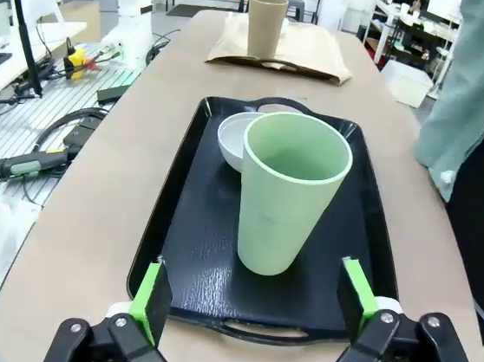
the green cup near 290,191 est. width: 7.4 centimetres
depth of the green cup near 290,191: 21.9 centimetres
